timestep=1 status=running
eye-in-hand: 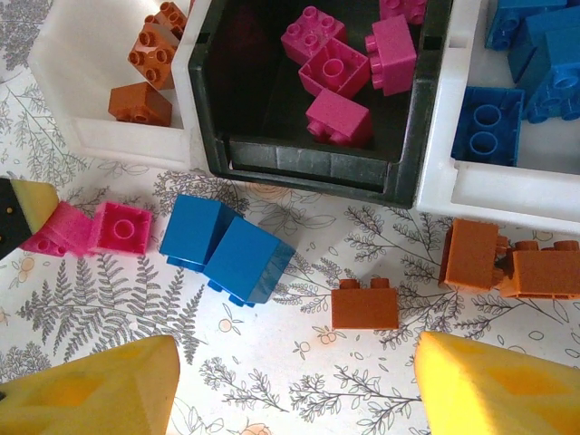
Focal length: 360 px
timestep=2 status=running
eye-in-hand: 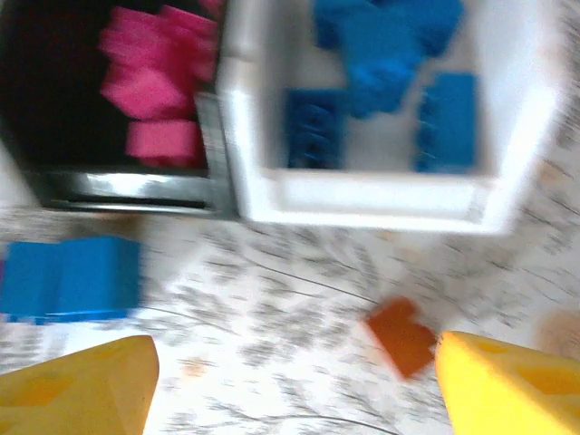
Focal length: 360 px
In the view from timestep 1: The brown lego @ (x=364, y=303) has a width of 0.020m.
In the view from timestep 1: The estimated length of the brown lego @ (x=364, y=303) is 0.032m.
